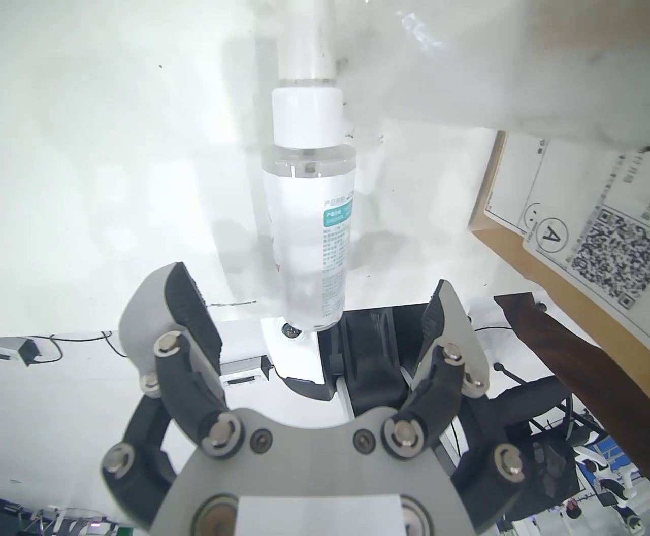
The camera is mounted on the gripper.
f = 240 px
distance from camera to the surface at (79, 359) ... 107.2 cm.
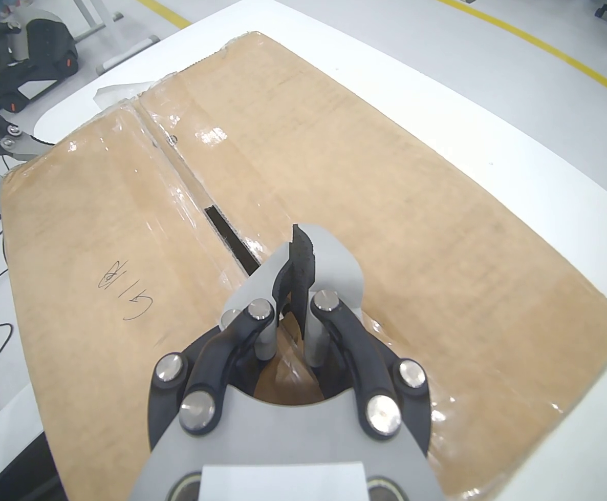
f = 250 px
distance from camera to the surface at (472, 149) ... 33.7 cm.
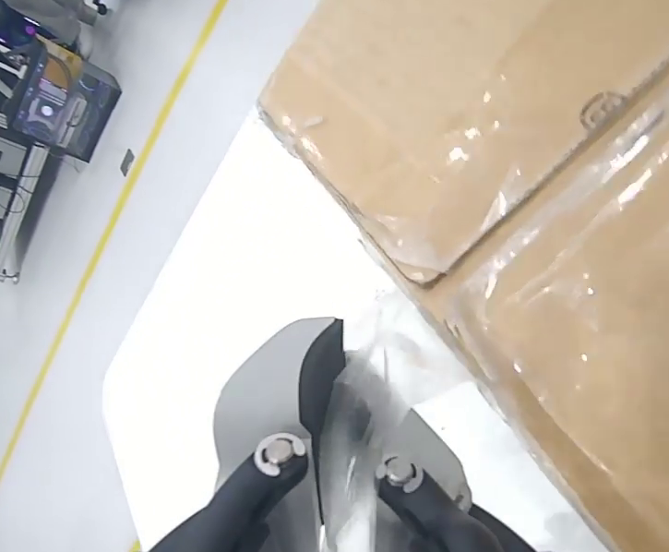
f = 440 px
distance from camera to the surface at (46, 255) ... 291.3 cm.
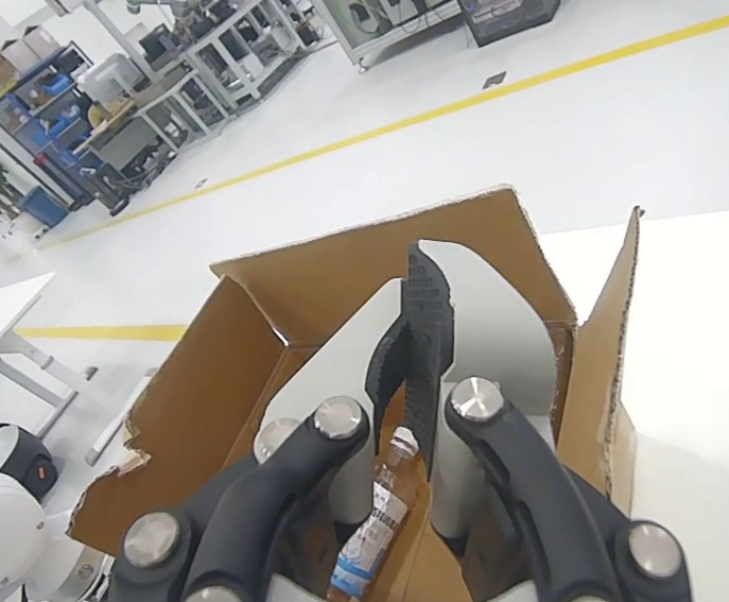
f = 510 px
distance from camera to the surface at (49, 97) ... 529.8 cm.
